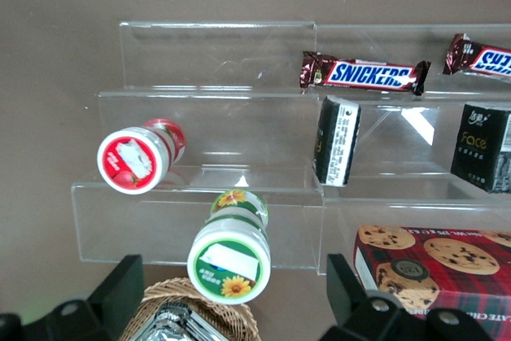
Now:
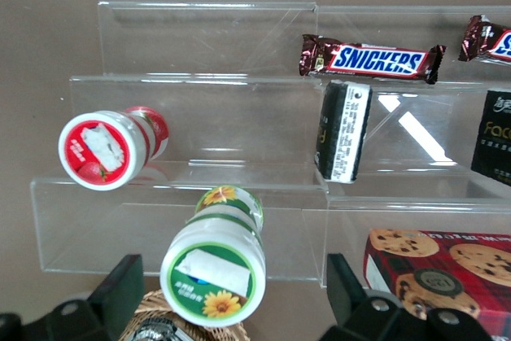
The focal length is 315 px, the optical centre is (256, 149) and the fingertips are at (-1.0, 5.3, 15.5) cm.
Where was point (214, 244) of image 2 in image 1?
[230, 240]
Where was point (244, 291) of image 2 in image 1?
[253, 276]
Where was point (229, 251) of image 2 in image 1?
[241, 245]
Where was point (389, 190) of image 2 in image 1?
[377, 192]
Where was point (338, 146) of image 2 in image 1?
[332, 155]
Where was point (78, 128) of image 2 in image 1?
[114, 143]
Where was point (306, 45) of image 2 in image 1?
[306, 60]
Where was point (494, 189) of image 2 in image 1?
[468, 191]
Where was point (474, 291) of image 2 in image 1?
[437, 276]
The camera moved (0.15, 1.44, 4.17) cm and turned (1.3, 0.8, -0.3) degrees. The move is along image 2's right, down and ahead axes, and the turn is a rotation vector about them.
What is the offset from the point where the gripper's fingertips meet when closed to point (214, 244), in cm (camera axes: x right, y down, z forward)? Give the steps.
In image 1: (230, 240)
Lens distortion: small
Corrected for the turn = (230, 240) rotated by (-1.3, -0.8, 0.3) degrees = (225, 248)
Parallax in x = 225 - 214 = 11 px
Pixels from centre = 225 - 256 = -31 px
Depth = (focal length × move right - pixels from centre × move ahead) / parallax = (315 × 0.15 - (-31) × 4.17) / 11 = (47.25 - (-129.27)) / 11 = 176.52 / 11 = 16.0 cm
Right of the camera = (x - centre x) × depth / focal length = (214 - 256) × 16.0 / 315 = -2.1 cm
Down from the camera = (y - centre y) × depth / focal length = (244 - 149) × 16.0 / 315 = 4.8 cm
From the fingertips = (right, down, depth) - fingertips = (-2.1, 4.8, 16.0) - (-1.0, 5.3, 15.5) = (-1.1, -0.5, 0.5) cm
Would the fingertips close on that exact spot? maybe
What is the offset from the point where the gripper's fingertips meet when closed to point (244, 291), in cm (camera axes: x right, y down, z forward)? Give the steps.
In image 1: (253, 276)
Lens distortion: small
Corrected for the turn = (253, 276) rotated by (-1.3, -0.8, 0.3) degrees = (248, 284)
Parallax in y = 284 - 291 = -7 px, too small to triangulate
Estimated depth ≈ 15.8 cm
Right of the camera = (x - centre x) × depth / focal length = (244 - 256) × 15.8 / 315 = -0.6 cm
Down from the camera = (y - centre y) × depth / focal length = (291 - 149) × 15.8 / 315 = 7.1 cm
From the fingertips = (right, down, depth) - fingertips = (-0.6, 7.1, 15.8) - (-1.0, 5.3, 15.5) = (0.4, 1.8, 0.3) cm
Would the fingertips close on that exact spot? no
